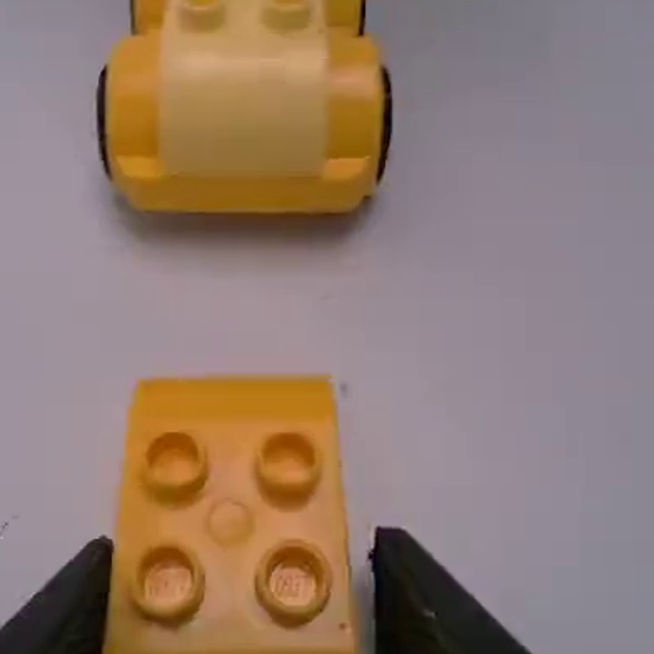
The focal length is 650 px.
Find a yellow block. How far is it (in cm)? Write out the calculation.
Position in the image: (229, 626)
Opposite edges: (115, 551), (346, 551)
Apparent size = 346 - 115 = 231 px
Physical size ~ 3.1 cm
Distance = focal length * physical size / apparent size = 650 * 3.1 / 231 = 8.7 cm
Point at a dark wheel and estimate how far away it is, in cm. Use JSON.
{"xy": [100, 92], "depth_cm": 13.6}
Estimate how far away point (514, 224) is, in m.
0.15
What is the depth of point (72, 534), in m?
0.11
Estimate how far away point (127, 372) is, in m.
0.13
